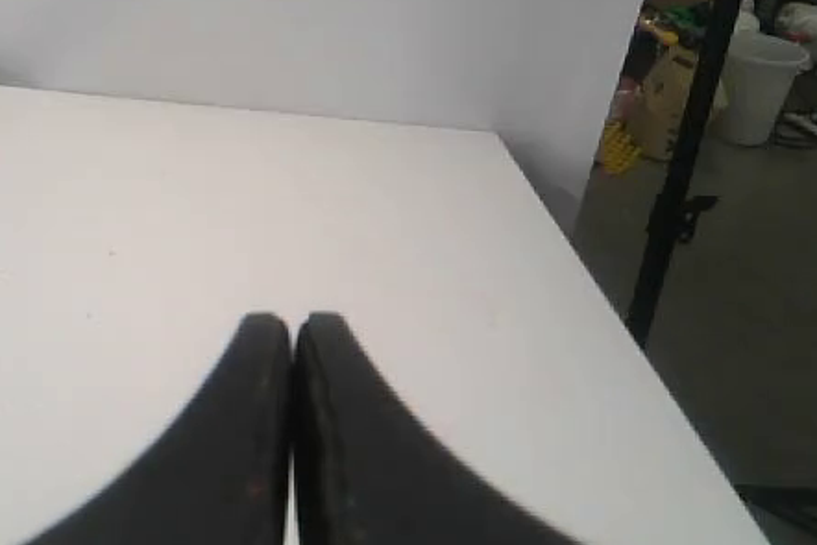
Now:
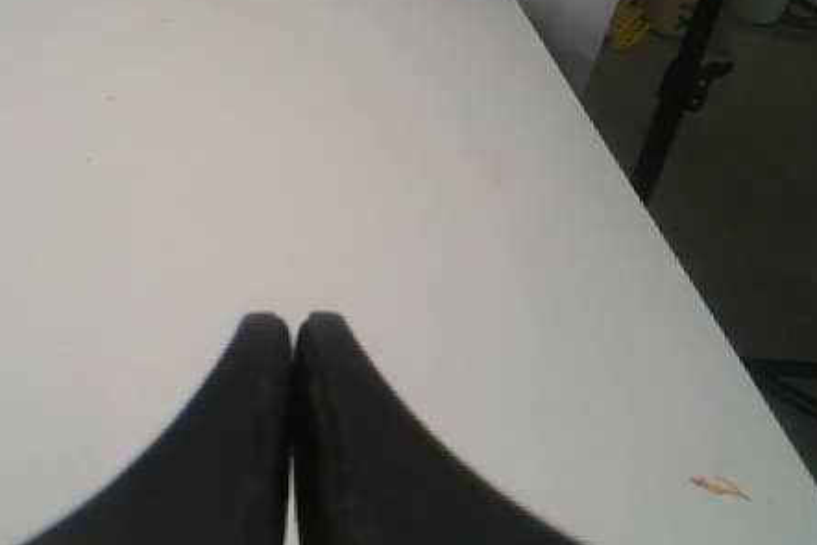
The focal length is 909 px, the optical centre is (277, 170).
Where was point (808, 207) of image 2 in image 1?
[814, 329]
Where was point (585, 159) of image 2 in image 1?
[575, 299]
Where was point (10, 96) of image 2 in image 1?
[12, 254]
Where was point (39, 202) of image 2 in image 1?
[40, 360]
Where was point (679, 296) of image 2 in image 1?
[677, 439]
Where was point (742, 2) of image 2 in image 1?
[728, 125]
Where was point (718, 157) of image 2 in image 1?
[719, 280]
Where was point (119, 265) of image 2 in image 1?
[118, 423]
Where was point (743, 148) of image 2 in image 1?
[744, 270]
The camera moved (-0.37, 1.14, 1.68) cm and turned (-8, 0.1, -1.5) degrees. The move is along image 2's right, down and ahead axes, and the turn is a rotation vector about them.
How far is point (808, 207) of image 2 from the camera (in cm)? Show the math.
Same point in image 1: (814, 329)
Lens distortion: small
Without the rotation = (814, 329) rotated by (8, -0.1, 1.5) degrees = (801, 214)
Parallax in x = 801 − 808 = -7 px, too small to triangulate
Depth by eye ≈ 202.7 cm
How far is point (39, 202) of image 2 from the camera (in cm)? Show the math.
Same point in image 1: (40, 360)
Lens distortion: small
Without the rotation = (40, 360) rotated by (8, -0.1, 1.5) degrees = (40, 224)
Parallax in y = 224 − 202 = 22 px
Pixels from centre = 224 − 170 = 54 px
Depth = (focal length × move down − pixels from centre × move ahead) ÷ parallax = (909 × 1.14 − 54 × 1.68) ÷ 22 = (1036.26 − 90.72) ÷ 22 = 945.54 ÷ 22 = 43.0 cm
